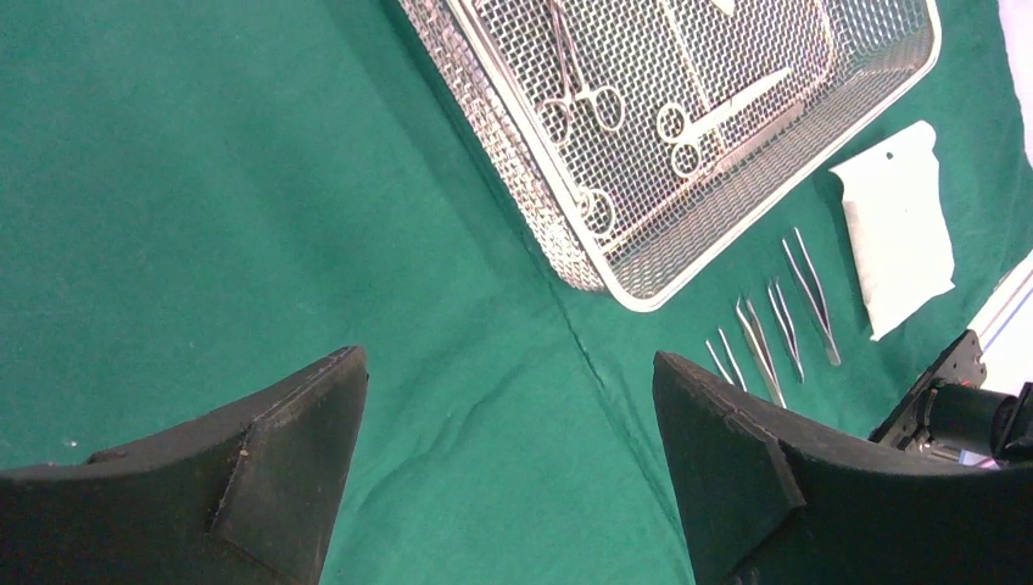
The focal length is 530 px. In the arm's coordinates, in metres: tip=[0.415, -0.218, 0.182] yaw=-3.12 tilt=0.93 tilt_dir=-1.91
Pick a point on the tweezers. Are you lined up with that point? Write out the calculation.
Tweezers: pixel (815, 295)
Going straight down, the gripper lands at: (390, 320)
Offset right in the picture ≈ 0.361 m
Offset up in the picture ≈ 0.010 m
Picture right, in the arm's axes = (cos(yaw), sin(yaw)) = (cos(-3.12), sin(-3.12)) = (-1.000, -0.022)
Picture up, in the arm's axes = (-sin(yaw), cos(yaw)) = (0.022, -1.000)
Move = offset right × picture right + offset up × picture up = 0.361 × (-1.000, -0.022) + 0.010 × (0.022, -1.000) = (-0.361, -0.018) m
Goal = tip + move = (0.415, -0.218) + (-0.361, -0.018) = (0.054, -0.236) m
Length of the move = √((-0.361)² + (-0.018)²) = 0.361 m
Lined up (within 0.02 m)? 0.361 ≥ 0.02, so no
